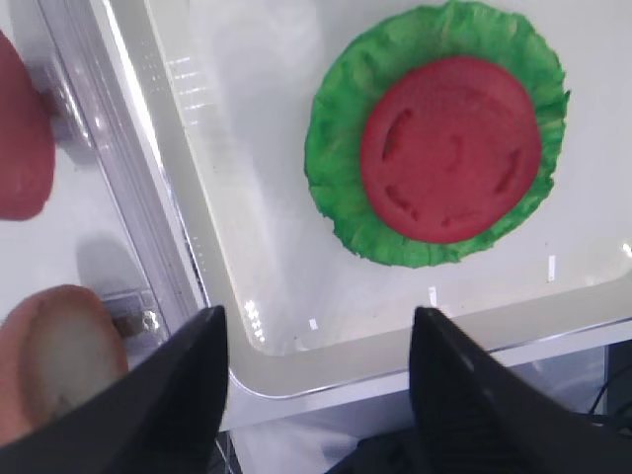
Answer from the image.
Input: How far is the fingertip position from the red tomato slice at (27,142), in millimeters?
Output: 148 millimeters
